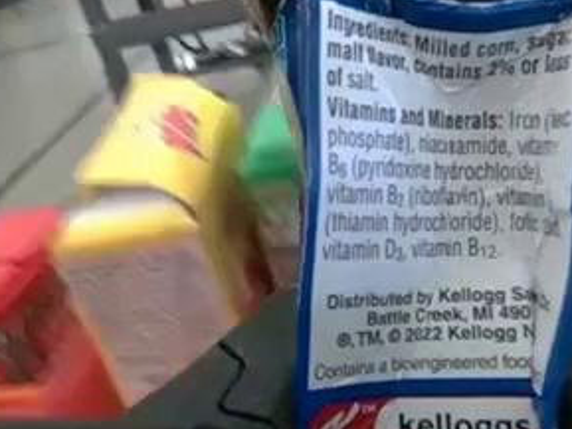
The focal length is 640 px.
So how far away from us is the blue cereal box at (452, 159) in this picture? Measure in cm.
approx. 6.7 cm

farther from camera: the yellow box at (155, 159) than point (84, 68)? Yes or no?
no

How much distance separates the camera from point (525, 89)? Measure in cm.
approx. 6.6 cm

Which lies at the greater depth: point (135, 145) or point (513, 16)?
point (135, 145)

